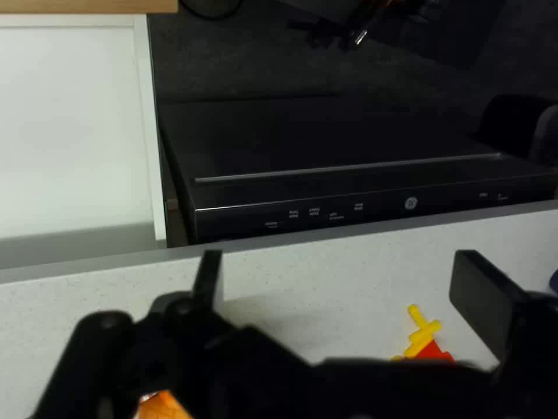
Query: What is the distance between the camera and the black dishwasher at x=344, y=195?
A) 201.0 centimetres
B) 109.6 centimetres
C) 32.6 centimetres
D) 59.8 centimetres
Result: D
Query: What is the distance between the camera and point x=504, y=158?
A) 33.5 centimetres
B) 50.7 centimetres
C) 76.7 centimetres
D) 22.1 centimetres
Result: C
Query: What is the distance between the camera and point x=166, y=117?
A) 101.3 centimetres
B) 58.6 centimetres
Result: A
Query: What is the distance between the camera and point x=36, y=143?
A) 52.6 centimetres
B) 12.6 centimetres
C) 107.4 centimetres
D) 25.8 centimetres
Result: A
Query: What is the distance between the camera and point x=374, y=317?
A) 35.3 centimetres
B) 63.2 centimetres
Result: B
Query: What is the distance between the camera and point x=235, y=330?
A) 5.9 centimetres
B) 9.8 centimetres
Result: B
